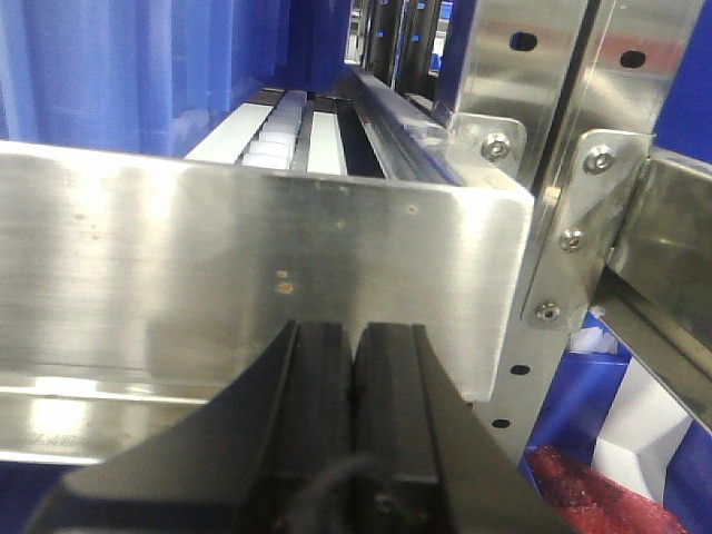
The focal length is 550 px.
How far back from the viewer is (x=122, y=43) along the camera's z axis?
0.537ft

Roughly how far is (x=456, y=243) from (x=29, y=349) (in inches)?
5.15

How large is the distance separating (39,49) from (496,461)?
154 millimetres

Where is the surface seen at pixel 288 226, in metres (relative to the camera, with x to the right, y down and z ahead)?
(-0.015, -0.005, 0.155)

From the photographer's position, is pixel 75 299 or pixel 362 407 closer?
pixel 362 407

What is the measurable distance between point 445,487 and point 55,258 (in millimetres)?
134

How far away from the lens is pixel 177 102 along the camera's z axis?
0.22 metres

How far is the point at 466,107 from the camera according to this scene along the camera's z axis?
0.889 feet

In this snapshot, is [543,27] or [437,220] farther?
[543,27]

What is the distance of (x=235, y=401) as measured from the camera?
8.4 centimetres

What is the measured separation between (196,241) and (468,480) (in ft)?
0.37

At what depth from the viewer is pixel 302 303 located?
0.16 meters

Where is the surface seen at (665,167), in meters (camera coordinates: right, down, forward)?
(0.164, -0.038, 0.281)

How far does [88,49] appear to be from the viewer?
155mm

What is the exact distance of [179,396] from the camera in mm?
172

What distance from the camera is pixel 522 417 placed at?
14.54 inches

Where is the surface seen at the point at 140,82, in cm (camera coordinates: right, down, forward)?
(-6.5, -5.1, 17.7)

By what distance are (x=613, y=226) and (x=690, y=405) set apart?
10.0 centimetres

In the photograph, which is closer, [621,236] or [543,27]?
[543,27]

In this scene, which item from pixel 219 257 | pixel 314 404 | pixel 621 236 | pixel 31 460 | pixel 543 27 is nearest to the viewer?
pixel 314 404

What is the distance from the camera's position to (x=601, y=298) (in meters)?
0.34

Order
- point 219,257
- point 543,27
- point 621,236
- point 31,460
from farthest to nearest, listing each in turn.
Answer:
point 621,236 > point 543,27 > point 31,460 > point 219,257

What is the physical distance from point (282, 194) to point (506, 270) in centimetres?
7.3
